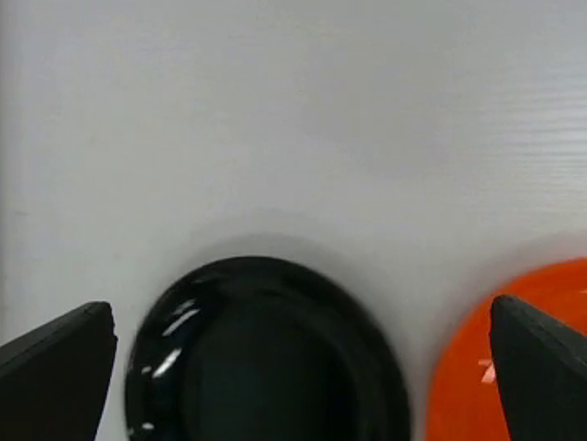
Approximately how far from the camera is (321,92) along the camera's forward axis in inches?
12.29

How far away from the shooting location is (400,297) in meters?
0.30

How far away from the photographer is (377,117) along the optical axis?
0.990ft

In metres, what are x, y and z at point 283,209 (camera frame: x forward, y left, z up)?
(0.319, 0.004, 0.005)

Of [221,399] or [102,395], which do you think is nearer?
[102,395]

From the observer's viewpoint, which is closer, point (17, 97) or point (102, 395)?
point (102, 395)

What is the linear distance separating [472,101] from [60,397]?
0.731ft

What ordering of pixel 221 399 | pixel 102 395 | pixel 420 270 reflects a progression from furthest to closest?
pixel 221 399
pixel 420 270
pixel 102 395

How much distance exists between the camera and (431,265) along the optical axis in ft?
0.96

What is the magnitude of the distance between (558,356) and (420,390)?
198 millimetres

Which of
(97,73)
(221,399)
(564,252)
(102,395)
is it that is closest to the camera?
(102,395)

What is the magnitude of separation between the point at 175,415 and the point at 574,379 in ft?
0.87

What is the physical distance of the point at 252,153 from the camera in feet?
1.07

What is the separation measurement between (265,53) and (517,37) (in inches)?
4.71

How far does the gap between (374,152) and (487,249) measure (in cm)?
6.8

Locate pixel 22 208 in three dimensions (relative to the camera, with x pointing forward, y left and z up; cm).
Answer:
(38.0, 15.6, 0.7)

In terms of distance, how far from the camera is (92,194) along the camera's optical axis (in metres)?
0.36

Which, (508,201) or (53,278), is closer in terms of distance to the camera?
(508,201)

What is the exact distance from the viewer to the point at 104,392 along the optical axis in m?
0.14

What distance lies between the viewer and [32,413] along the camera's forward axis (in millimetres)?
109

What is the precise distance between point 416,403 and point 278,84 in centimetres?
16.5

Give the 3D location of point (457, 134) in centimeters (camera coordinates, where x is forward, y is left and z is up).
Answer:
(28.8, -7.4, 3.9)

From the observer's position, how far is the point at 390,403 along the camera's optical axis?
0.28 meters
